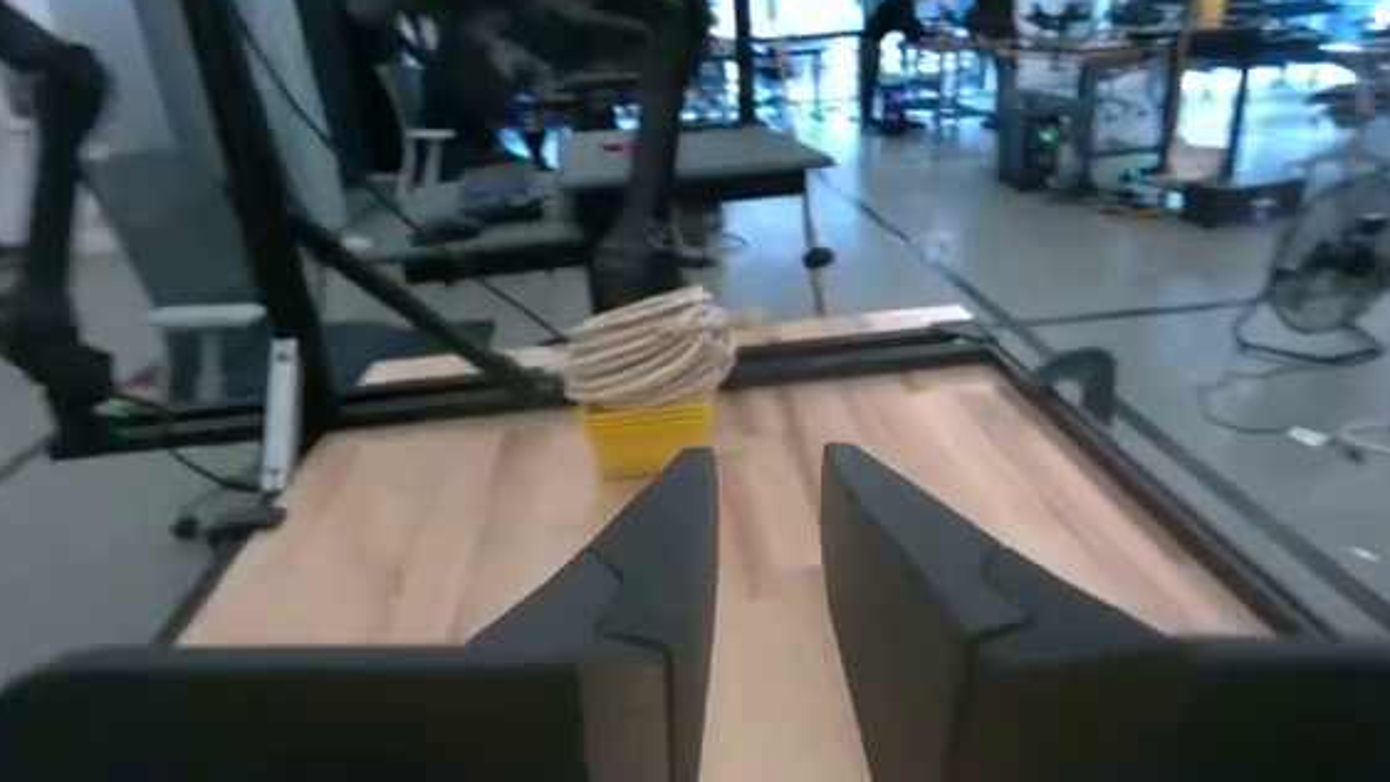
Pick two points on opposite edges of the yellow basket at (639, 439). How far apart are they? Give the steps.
True size ≈ 10.4 cm
Edges: (590, 443), (709, 436)
Size in pixels = √((709 − 590)² + (443 − 436)²) = 119 px
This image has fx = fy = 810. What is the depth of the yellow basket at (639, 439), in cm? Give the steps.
Distance from the camera = focal length × true size / size in pixels = 810 × 10.4 / 119 = 70.8 cm
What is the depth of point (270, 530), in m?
0.69
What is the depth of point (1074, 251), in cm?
409.4
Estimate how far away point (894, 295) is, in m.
3.68
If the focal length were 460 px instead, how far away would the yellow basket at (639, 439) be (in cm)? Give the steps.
Distance from the camera = focal length × true size / size in pixels = 460 × 10.4 / 119 = 40.2 cm
